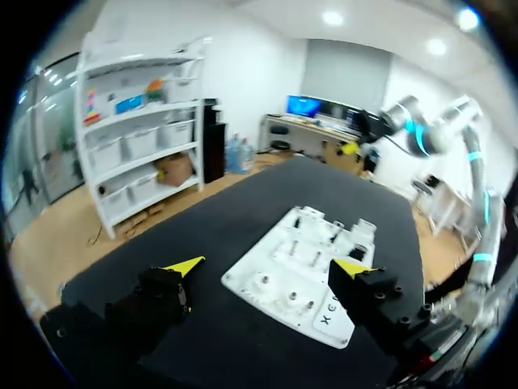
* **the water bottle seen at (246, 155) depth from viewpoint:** 207.5 cm
